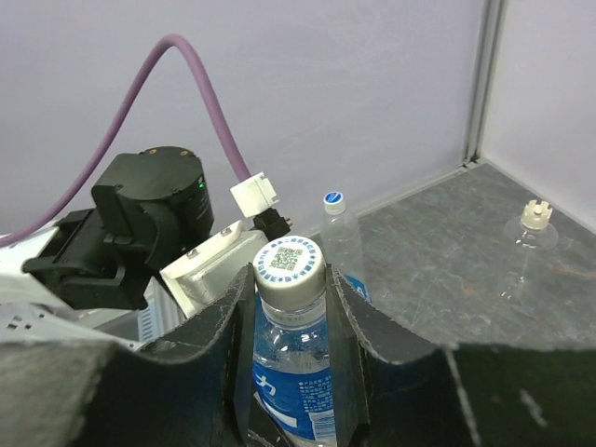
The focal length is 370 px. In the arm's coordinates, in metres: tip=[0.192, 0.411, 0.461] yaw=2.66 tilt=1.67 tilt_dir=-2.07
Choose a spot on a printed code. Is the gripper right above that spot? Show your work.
Printed code: pixel (286, 258)
Going straight down, the gripper lands at: (291, 275)
Offset right in the picture: about 0.000 m
Offset up in the picture: about -0.001 m
Picture right, in the arm's axes = (cos(yaw), sin(yaw)) = (cos(2.66), sin(2.66)) = (-0.886, 0.463)
Picture up, in the arm's axes = (-sin(yaw), cos(yaw)) = (-0.463, -0.886)
Move = offset right * picture right + offset up * picture up = 0.000 * (-0.886, 0.463) + (-0.001) * (-0.463, -0.886) = (0.000, 0.001) m
New position = tip + move = (0.192, 0.411) + (0.000, 0.001) = (0.192, 0.412) m
Length of the move = sqrt(0.000^2 + 0.001^2) = 0.001 m
Lined up (within 0.02 m)? 0.001 < 0.02, so yes
